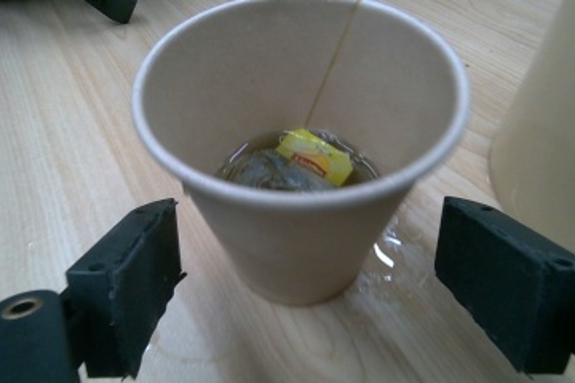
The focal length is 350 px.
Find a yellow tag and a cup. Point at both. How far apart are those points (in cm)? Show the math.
Yellow tag: at (302, 147), depth ~ 11.9 cm
Cup: at (337, 67), depth ~ 11.8 cm
Difference in the image plane ~ 3.0 cm
Depth difference = 11.9 - 11.8 = 0.1 cm
Total distance = sqrt(difference in the image plane**2 + depth difference**2) = sqrt(3.0**2 + 0.1**2) = 3.0 cm
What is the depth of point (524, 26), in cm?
23.1
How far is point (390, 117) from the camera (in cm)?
9.3
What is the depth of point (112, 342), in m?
0.06
